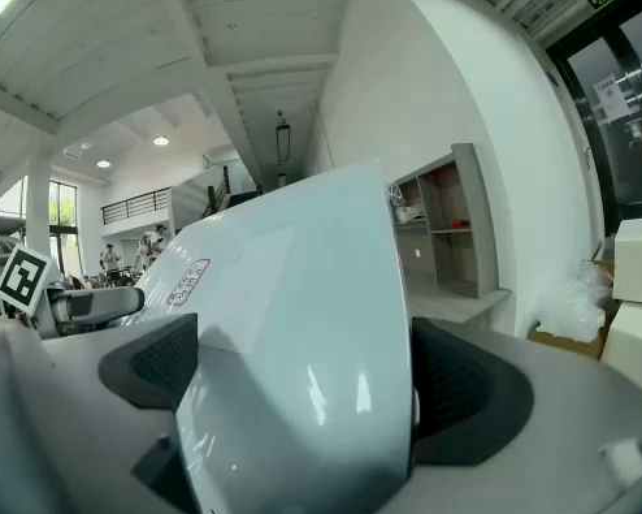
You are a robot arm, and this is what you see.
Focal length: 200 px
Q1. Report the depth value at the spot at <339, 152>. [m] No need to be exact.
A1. Looks like 2.12 m.

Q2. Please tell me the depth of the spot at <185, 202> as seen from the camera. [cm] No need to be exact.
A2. Around 349 cm.

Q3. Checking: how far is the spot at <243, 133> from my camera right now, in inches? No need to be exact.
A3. Estimated at 100 in.

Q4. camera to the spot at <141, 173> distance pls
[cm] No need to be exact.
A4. Depth: 533 cm.

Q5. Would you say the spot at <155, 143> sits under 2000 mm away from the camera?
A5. no

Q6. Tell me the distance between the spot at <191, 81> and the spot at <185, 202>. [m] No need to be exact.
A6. Roughly 2.93 m in a straight line.

